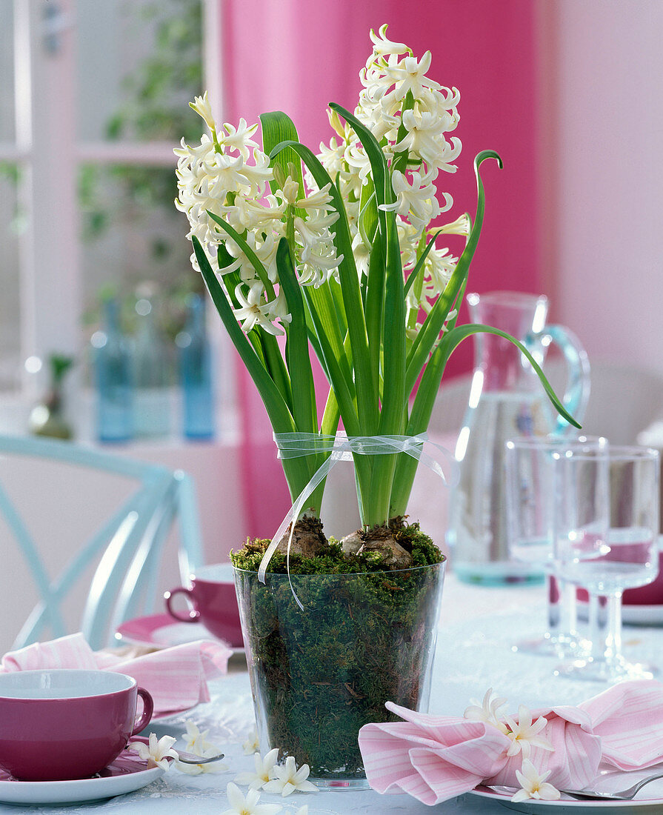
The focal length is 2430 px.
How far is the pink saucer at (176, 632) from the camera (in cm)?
215.9
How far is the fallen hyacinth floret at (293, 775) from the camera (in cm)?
167.1
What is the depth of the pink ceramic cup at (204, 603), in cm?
208.4
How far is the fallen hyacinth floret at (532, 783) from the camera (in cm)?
162.4
